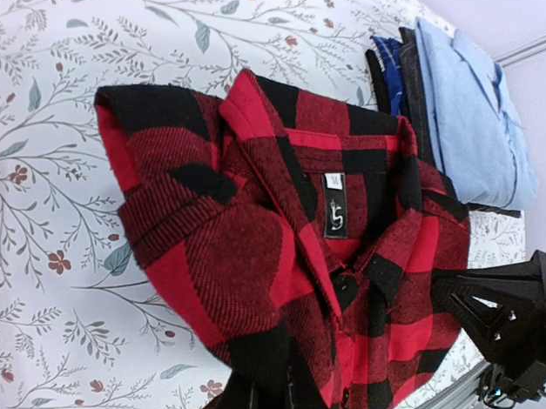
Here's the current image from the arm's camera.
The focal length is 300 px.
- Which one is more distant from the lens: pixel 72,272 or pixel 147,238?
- Pixel 72,272
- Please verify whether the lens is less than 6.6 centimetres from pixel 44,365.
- No
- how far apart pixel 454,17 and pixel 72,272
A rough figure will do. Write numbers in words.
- Seventy-nine centimetres
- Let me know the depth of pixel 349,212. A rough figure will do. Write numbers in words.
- Seventeen centimetres
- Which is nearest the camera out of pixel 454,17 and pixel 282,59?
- Pixel 282,59
